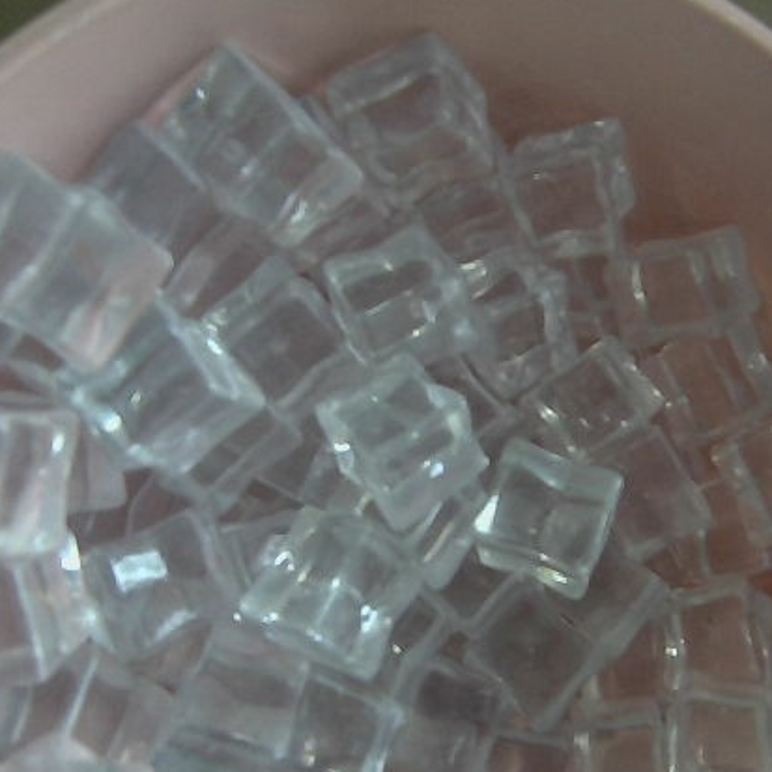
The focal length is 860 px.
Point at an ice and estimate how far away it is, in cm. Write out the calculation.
Location: (32, 247)
Edges: (7, 322), (90, 191)
Size in pixels = √((90 − 7)² + (322 − 191)²) = 155 px
Physical size ≈ 2.3 cm
Distance from the camera = focal length × physical size ÷ size in pixels = 860 × 2.3 ÷ 155 = 12.8 cm
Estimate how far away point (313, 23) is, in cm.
14.3
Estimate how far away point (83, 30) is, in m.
0.118
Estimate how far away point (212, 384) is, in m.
0.142
